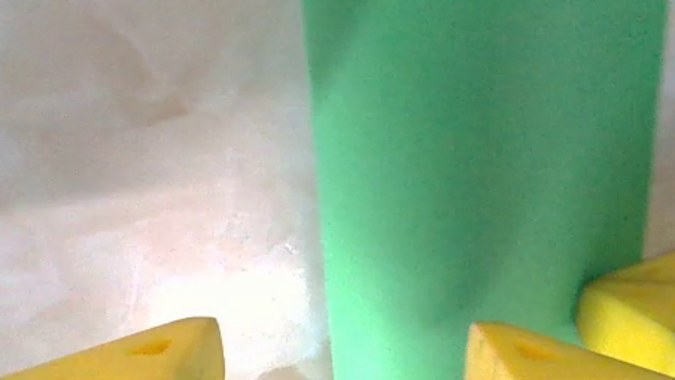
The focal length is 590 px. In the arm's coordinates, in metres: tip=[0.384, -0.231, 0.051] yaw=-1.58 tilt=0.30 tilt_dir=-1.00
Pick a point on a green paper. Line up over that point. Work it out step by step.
Green paper: pixel (486, 17)
Where the gripper would land: (302, 247)
Error right in the image ≈ 0.039 m
Error up in the image ≈ 0.049 m
Image right, in the arm's axes = (cos(yaw), sin(yaw)) = (cos(-1.58), sin(-1.58)) = (-0.009, -1.000)
Image up, in the arm's axes = (-sin(yaw), cos(yaw)) = (1.000, -0.009)
Move = error right · image right + error up · image up = 0.039 · (-0.009, -1.000) + 0.049 · (1.000, -0.009) = (0.049, -0.039) m
Goal = tip + move = (0.384, -0.231) + (0.049, -0.039) = (0.433, -0.270) m
Distance to move = √(0.049² + (-0.039)²) = 0.063 m
Lined up before the move (within 0.02 m)? 0.063 ≥ 0.02, so no
